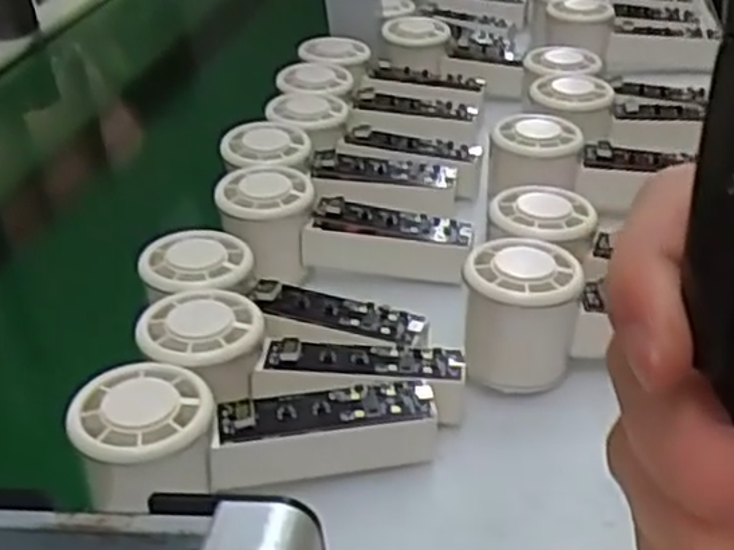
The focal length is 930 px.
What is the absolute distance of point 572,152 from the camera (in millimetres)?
558

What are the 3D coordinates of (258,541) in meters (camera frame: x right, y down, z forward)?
(-0.023, 0.058, 0.202)

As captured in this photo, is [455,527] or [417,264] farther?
[417,264]

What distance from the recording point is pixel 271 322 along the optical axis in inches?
17.87

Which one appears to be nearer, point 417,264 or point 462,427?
point 462,427

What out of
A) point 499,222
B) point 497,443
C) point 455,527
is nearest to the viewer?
point 455,527

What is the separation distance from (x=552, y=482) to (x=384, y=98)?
393mm

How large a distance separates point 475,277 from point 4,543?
0.258 m

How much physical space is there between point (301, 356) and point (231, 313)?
3.8 cm

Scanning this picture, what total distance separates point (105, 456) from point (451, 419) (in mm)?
160

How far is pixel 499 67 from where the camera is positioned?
76.5 cm

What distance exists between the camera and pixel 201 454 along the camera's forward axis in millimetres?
390

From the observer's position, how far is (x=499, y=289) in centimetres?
42.3

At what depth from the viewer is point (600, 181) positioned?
0.572m

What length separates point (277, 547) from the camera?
7.90 inches

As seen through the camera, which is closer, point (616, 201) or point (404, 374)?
point (404, 374)

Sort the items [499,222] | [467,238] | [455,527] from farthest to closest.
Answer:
[467,238]
[499,222]
[455,527]

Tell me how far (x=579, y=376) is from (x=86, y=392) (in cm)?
22.6

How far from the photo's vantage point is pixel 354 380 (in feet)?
1.368

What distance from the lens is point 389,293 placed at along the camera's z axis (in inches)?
22.01

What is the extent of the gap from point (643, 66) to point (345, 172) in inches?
13.25

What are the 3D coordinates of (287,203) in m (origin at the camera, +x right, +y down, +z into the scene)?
(-0.045, -0.041, 0.532)

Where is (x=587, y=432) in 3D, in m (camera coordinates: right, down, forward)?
(0.098, 0.070, 0.411)
